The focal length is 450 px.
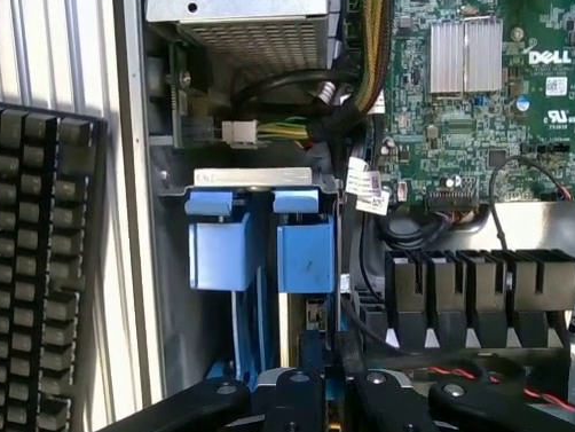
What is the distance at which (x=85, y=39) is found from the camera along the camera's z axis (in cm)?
32.7

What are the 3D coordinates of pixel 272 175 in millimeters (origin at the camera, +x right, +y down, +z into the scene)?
(-6, -15, 169)

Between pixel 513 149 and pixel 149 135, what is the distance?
23.8 cm

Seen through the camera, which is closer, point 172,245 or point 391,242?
point 172,245

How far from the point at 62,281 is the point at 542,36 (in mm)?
363

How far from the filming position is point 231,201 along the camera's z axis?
0.173m

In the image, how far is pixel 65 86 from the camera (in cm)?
33.3

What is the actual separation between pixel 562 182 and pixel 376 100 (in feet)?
0.507

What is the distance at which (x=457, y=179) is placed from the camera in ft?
0.978

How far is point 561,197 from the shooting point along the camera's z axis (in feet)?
0.912

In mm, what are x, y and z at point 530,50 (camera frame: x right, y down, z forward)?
(155, -105, 281)

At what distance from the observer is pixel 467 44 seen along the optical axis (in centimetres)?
27.6

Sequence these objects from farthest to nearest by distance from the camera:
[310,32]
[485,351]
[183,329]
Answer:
[485,351] > [183,329] > [310,32]

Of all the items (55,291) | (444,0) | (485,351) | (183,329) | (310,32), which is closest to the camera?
(310,32)

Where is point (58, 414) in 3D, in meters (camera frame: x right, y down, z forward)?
(-0.171, 0.149, 0.340)

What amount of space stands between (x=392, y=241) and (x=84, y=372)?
26.1 cm

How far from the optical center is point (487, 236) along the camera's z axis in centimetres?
31.5

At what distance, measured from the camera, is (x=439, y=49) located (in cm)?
27.8

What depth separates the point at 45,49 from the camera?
13.00 inches

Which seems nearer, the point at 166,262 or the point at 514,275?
the point at 166,262

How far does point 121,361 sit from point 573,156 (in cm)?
36.7

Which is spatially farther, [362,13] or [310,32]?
[362,13]

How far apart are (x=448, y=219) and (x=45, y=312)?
11.43 inches
